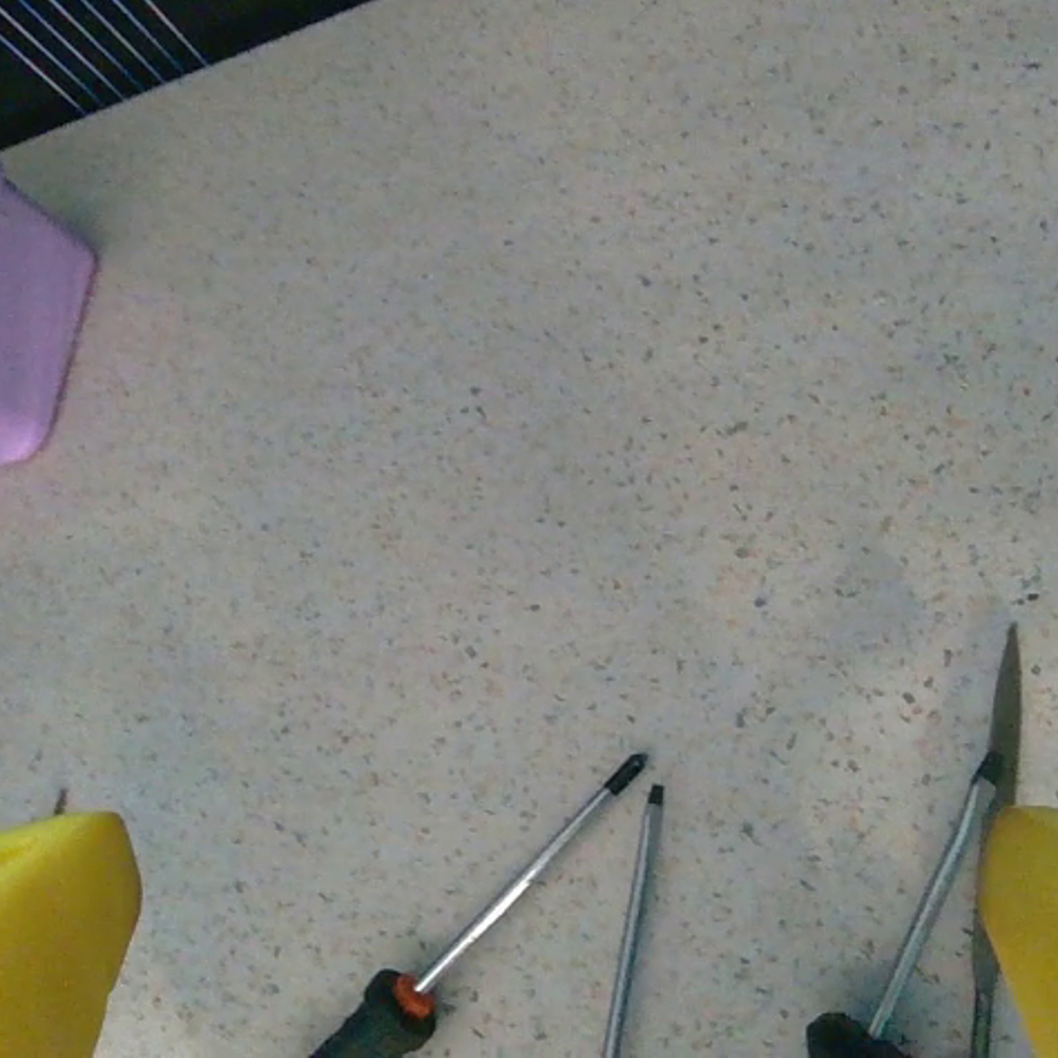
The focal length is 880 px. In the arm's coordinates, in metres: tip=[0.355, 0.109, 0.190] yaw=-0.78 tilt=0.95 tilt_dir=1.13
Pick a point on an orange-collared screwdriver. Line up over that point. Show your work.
Orange-collared screwdriver: at (498, 911)
Spot straight below the gripper: (822, 893)
Error right in the image ≈ -0.098 m
Error up in the image ≈ -0.004 m
Image right, in the arm's axes = (cos(yaw), sin(yaw)) = (cos(-0.78), sin(-0.78)) = (0.711, -0.703)
Image up, in the arm's axes = (-sin(yaw), cos(yaw)) = (0.703, 0.711)
Move = error right * image right + error up * image up = -0.098 * (0.711, -0.703) + (-0.004) * (0.703, 0.711) = (-0.072, 0.066) m
Goal = tip + move = (0.355, 0.109) + (-0.072, 0.066) = (0.283, 0.175) m
Length of the move = sqrt((-0.072)^2 + 0.066^2) = 0.098 m
Lined up before the move (within 0.02 m)? 0.098 >= 0.02, so no
